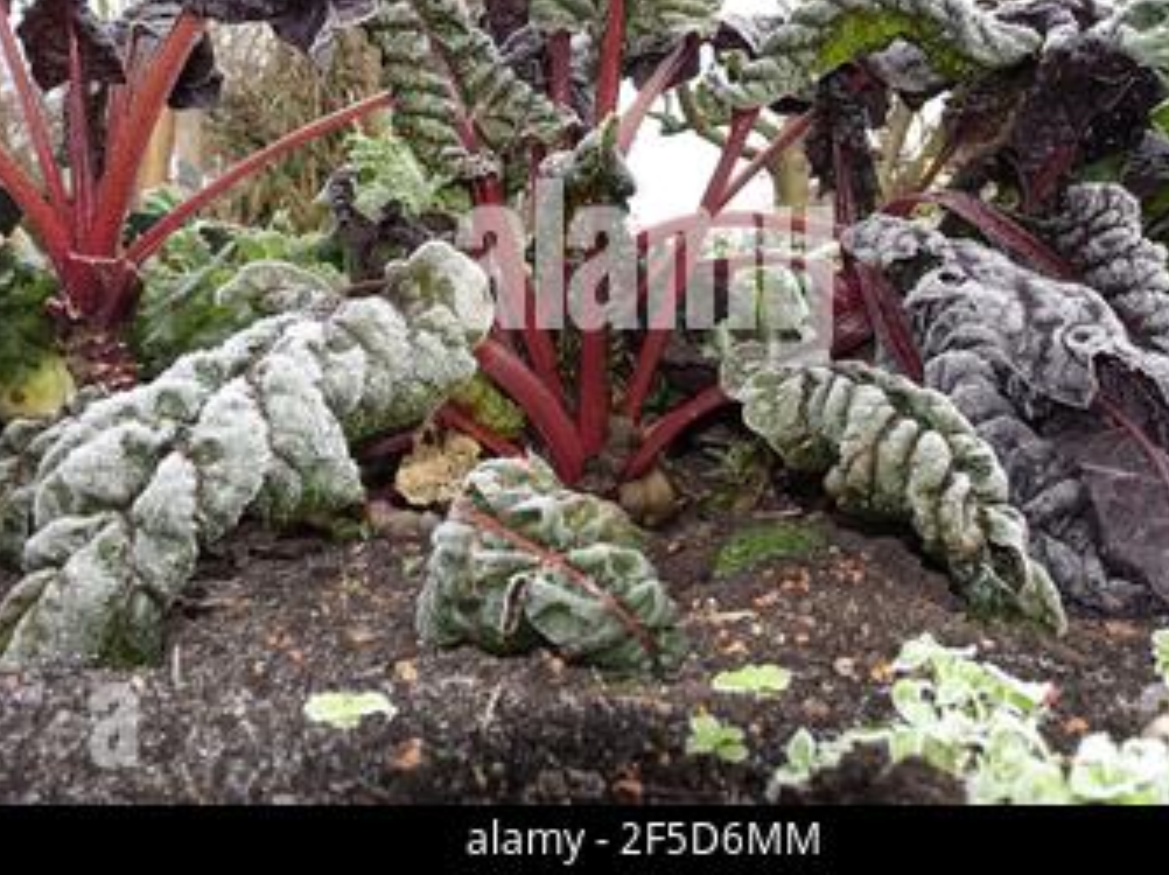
Operator: Depth reading at the green moss? Measure in centimetres. Leave out the unit.
Robot: 95.6
Operator: Depth reading at the point at [904, 414]? Measure in centimetres. Leave out the unit.
Robot: 88.4
Operator: Depth reading at the point at [288, 8]? Measure in centimetres. Leave out the unit.
Robot: 94.9
Operator: Depth reading at the dark purple leaf at pixel [1093, 421]? Measure in centimetres. Leave out the unit.
Robot: 93.8
Operator: Depth reading at the leafy green vegetable at pixel [211, 456]? Measure in centimetres. Leave out the unit.
Robot: 82.4
Operator: Depth reading at the point at [1156, 33]? Measure in centimetres. Leave out the unit.
Robot: 93.6
Operator: Could you estimate how far the point at [1125, 428] is from the camera? Measure in centimetres. Leave out the unit.
Robot: 92.5
